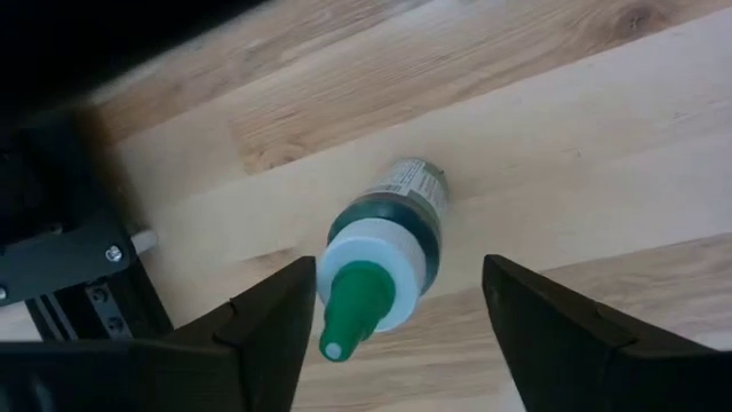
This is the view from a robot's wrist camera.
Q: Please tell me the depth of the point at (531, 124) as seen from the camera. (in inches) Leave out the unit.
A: 6.4
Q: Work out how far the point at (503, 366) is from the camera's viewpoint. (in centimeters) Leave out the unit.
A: 20.4
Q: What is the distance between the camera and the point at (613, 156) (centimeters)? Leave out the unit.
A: 15.8
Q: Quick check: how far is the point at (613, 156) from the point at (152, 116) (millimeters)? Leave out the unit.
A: 244
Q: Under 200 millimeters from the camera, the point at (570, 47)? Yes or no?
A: Yes
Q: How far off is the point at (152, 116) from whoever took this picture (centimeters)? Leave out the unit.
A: 21.9
